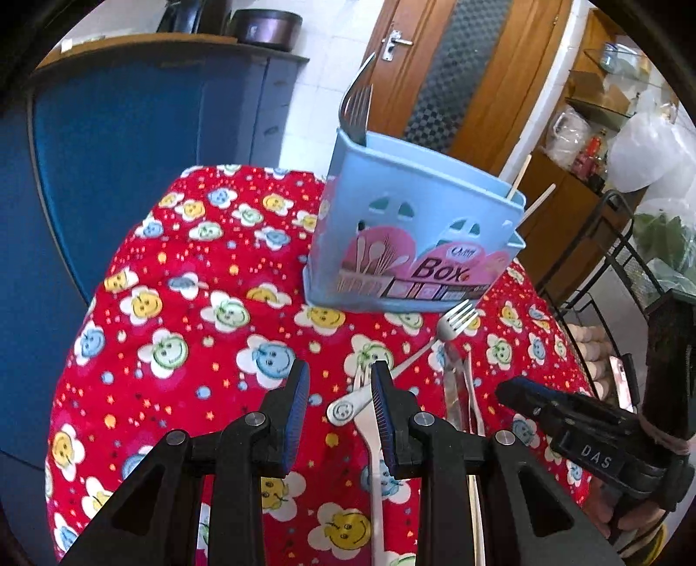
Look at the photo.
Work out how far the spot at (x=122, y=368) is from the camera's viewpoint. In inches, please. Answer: about 5.2 inches
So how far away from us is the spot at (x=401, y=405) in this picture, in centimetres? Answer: about 8.7 centimetres
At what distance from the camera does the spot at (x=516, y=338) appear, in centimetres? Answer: about 25.1 centimetres
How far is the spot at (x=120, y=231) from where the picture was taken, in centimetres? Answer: about 40.8 centimetres
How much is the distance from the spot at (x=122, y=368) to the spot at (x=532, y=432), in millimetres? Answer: about 342 millimetres
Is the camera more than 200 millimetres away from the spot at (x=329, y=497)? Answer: no
